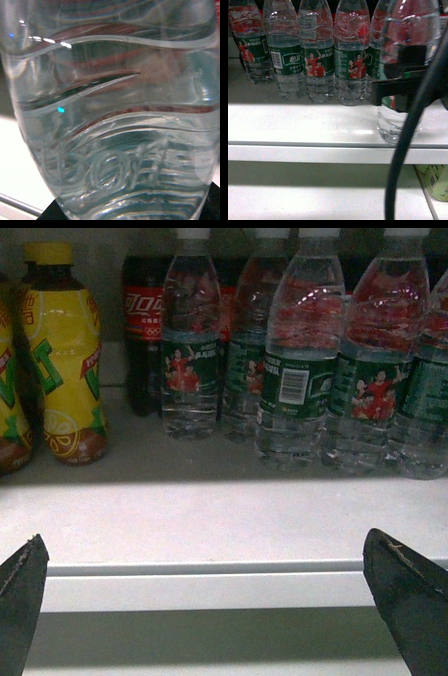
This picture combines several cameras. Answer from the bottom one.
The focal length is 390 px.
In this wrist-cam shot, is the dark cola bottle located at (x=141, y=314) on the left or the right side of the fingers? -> left
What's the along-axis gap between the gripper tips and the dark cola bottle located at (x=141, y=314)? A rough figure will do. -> 39 cm
